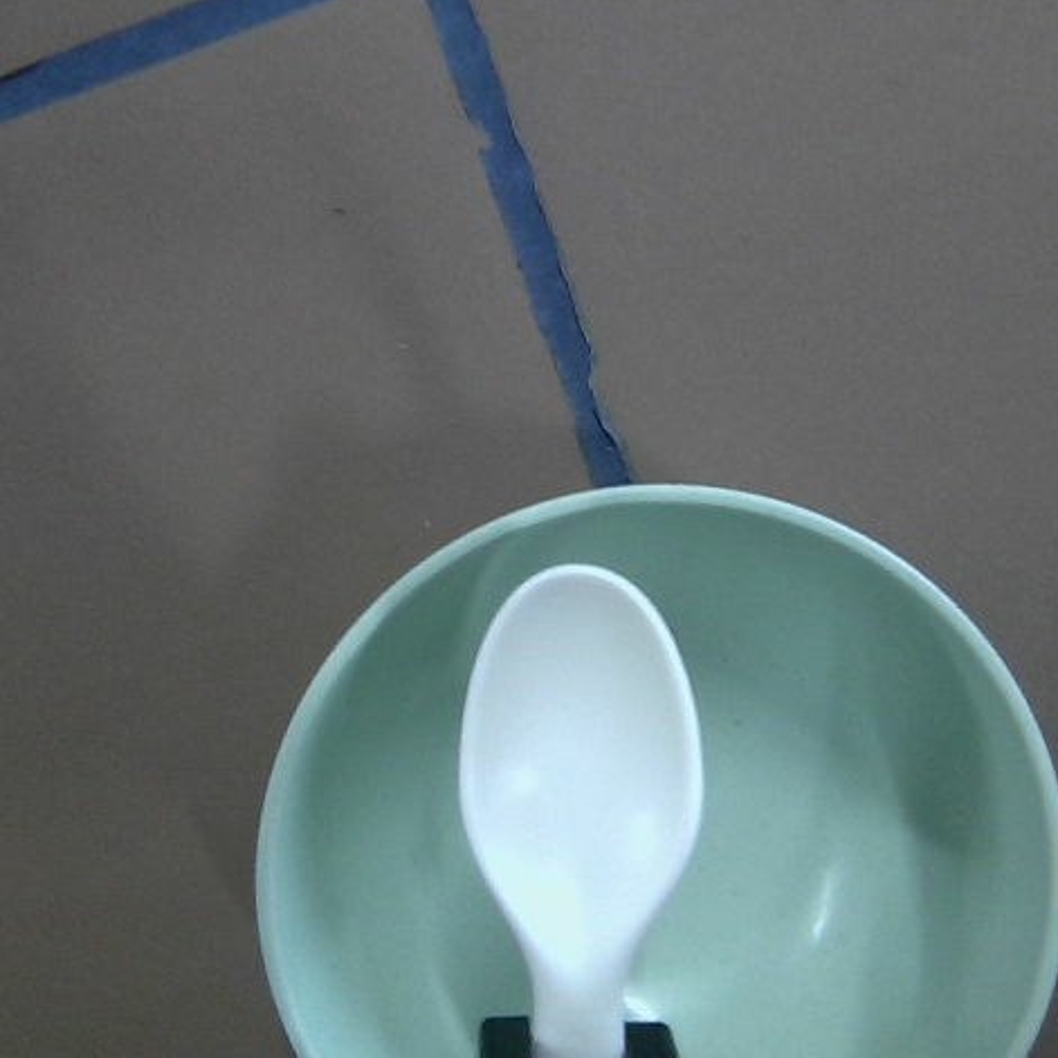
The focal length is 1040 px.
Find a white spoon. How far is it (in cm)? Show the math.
Pixel: (582, 767)
Edge pixels: (461, 812), (699, 812)
Size in pixels = 699 - 461 = 238 px
True size ≈ 3.6 cm
Depth = focal length * true size / size in pixels = 1040 * 3.6 / 238 = 15.7 cm
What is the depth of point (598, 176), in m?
0.224
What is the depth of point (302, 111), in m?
0.225
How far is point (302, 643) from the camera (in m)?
0.228
